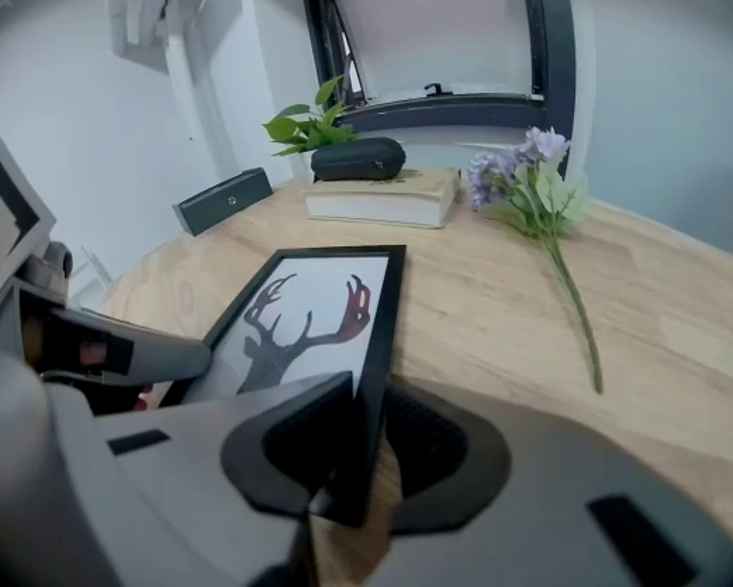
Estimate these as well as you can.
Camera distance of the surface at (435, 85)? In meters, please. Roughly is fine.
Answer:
0.60m
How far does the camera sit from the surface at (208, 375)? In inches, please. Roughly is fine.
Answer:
6in
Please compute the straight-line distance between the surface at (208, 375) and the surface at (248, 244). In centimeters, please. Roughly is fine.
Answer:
23cm
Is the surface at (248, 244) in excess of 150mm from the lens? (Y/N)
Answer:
Y
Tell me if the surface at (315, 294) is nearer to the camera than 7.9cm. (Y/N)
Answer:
N
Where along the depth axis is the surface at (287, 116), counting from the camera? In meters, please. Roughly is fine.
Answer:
0.29m
